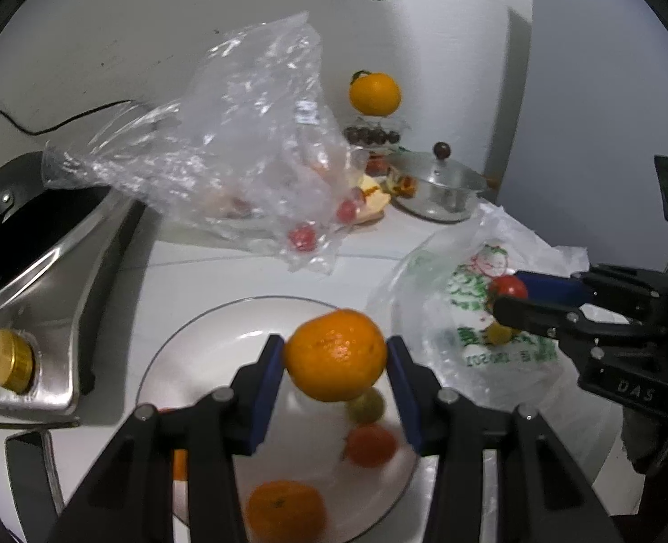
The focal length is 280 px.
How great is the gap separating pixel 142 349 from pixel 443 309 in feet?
0.918

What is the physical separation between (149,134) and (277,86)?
0.192 metres

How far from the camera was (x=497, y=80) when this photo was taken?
0.601 metres

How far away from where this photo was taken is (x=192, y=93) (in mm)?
161

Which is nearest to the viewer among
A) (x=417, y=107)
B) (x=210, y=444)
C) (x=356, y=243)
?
(x=210, y=444)

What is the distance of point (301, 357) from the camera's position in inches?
4.09

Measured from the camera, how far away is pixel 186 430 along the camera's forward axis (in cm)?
6.2

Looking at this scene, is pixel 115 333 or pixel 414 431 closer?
pixel 414 431

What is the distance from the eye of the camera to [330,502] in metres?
0.114

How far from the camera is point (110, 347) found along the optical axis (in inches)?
7.15

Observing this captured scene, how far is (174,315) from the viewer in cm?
22.3

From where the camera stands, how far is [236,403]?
0.072 m

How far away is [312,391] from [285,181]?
8.56 inches

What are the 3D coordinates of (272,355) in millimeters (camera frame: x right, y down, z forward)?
(-24, 32, 100)

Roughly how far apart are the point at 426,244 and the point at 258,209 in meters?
0.174

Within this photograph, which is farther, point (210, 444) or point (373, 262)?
point (373, 262)

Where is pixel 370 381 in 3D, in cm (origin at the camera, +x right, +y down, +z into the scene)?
(1.5, 4.5, 10.6)

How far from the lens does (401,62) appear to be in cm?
49.2

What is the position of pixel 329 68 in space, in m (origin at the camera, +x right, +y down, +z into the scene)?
(-0.008, -0.420, 0.455)

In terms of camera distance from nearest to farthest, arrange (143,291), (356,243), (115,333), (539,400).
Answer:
1. (539,400)
2. (115,333)
3. (143,291)
4. (356,243)

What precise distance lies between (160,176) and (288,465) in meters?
0.299

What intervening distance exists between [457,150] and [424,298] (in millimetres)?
686

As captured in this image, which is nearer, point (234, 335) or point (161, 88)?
point (234, 335)
